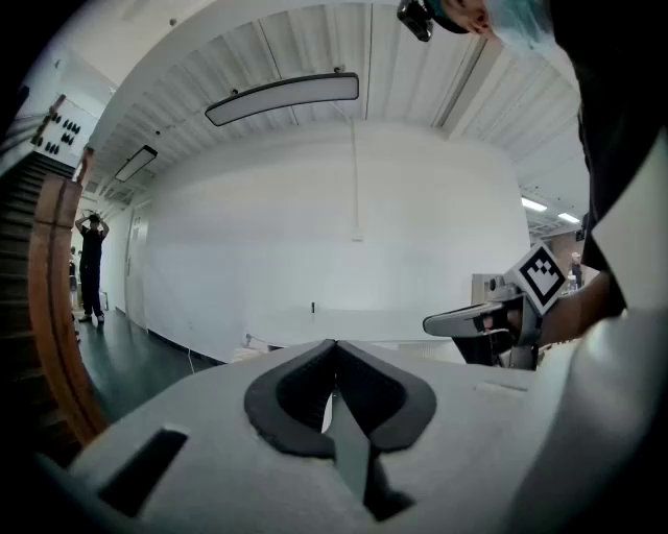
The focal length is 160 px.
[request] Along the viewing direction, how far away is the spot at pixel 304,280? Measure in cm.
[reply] The spot at pixel 304,280 sits about 122.9 cm away.
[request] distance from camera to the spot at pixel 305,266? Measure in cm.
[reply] About 123.3 cm from the camera.
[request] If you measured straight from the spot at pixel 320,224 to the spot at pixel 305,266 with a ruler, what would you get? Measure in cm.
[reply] Around 35.7 cm.
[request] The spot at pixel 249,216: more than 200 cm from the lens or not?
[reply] Nope
